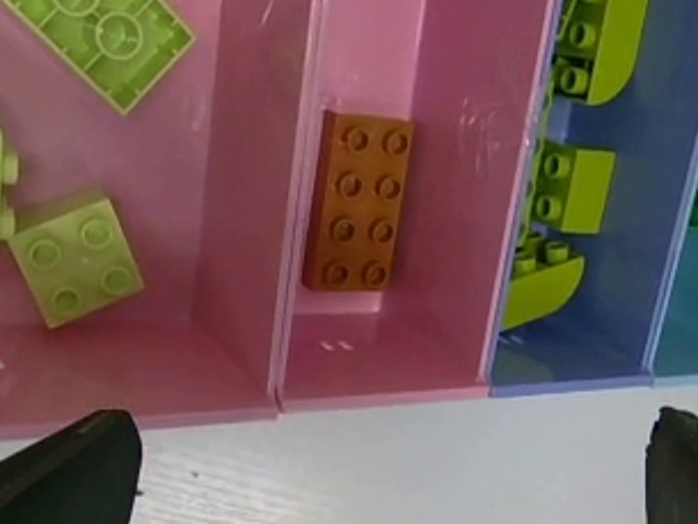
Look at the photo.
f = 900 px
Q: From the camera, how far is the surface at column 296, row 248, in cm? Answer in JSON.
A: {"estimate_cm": 25.2}
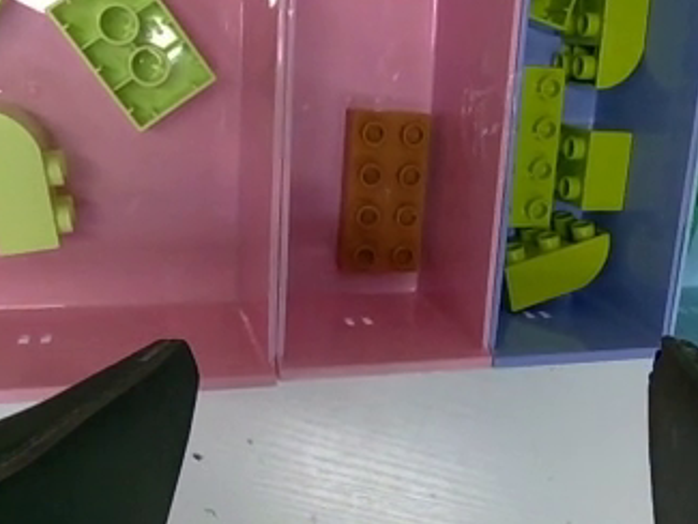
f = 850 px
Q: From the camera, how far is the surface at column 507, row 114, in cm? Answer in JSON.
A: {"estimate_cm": 27.1}
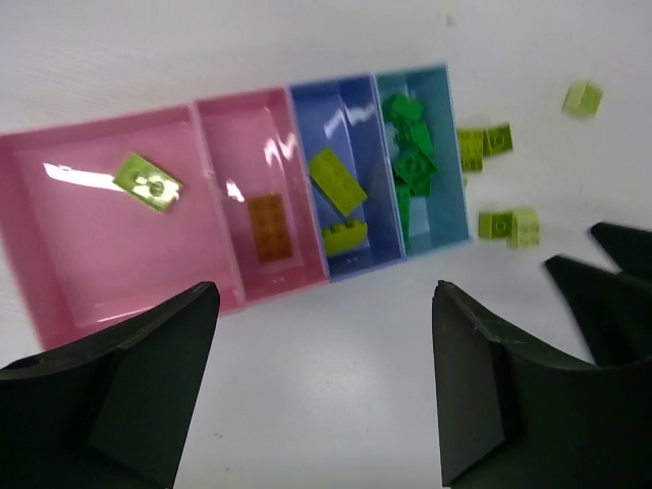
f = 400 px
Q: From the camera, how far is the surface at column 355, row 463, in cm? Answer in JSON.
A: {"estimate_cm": 46.0}
